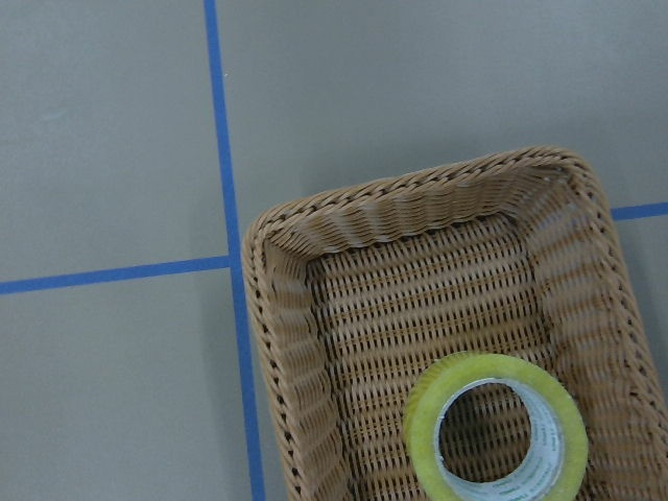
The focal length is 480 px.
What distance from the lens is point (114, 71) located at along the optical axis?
0.413 m

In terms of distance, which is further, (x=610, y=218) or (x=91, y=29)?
(x=91, y=29)

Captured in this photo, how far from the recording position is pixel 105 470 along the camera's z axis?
371 mm

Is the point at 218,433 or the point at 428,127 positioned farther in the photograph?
the point at 428,127

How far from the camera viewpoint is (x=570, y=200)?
1.088 feet

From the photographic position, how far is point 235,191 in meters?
0.398

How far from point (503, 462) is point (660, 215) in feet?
0.758

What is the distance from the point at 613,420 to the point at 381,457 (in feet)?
0.529

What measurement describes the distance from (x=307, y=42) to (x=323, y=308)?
0.226 metres

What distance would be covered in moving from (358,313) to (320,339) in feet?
0.114

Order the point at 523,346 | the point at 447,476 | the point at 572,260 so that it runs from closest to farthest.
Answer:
the point at 447,476
the point at 572,260
the point at 523,346

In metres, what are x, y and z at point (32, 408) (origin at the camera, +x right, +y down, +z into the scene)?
(-0.236, 0.123, 0.379)

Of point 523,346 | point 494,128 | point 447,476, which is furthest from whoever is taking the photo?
point 494,128

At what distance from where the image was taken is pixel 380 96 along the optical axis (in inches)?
15.93

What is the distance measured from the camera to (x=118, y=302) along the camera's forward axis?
388 mm

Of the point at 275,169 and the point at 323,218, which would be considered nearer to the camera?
the point at 323,218

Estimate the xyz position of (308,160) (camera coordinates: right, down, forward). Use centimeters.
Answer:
(-2.1, -7.6, 39.9)

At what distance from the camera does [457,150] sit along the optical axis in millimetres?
397

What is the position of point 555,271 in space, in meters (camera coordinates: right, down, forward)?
(0.160, 0.014, 0.351)

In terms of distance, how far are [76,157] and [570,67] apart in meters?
0.419

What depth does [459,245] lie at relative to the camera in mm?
372

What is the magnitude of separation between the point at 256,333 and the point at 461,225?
0.579ft

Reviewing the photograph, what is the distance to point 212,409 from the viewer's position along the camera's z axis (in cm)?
37.4
